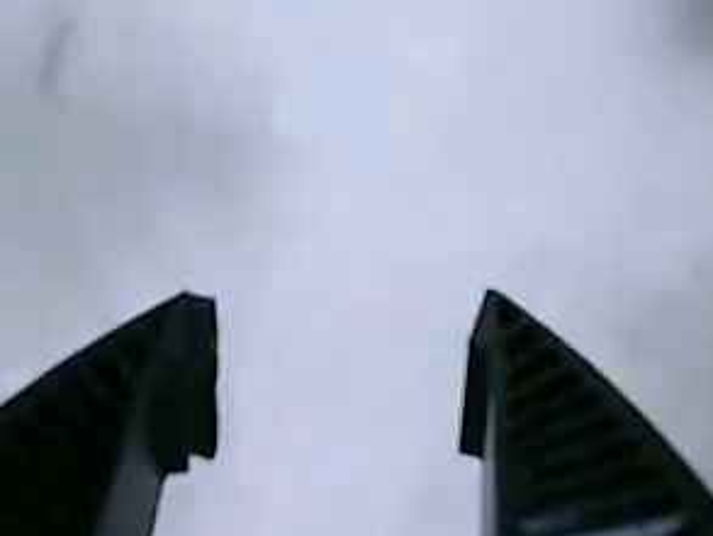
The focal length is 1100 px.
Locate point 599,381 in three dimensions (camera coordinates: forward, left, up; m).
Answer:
(0.114, -0.024, -0.011)

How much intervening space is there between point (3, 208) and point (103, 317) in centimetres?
2.2

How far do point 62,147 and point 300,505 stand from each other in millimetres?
63

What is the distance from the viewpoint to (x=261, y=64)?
165mm

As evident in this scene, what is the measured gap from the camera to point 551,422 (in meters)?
0.11

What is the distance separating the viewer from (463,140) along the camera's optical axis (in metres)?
0.17

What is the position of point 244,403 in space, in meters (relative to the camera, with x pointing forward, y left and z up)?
(0.163, 0.016, -0.020)

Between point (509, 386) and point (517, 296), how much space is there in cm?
5.5

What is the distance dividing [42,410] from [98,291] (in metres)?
0.05

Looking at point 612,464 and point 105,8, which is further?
point 105,8

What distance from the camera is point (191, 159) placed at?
0.16m

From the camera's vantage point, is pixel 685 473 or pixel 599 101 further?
pixel 599 101

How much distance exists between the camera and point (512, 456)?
0.340ft

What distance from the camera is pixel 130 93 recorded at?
16.2 cm

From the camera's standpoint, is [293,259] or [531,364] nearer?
[531,364]

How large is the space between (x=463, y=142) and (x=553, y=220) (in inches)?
0.71

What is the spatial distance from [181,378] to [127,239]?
48 mm

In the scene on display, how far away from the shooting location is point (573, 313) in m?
0.17

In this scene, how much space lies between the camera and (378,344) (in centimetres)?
16.5

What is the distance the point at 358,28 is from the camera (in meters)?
0.17

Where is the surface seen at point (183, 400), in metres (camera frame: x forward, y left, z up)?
(0.120, 0.019, -0.014)
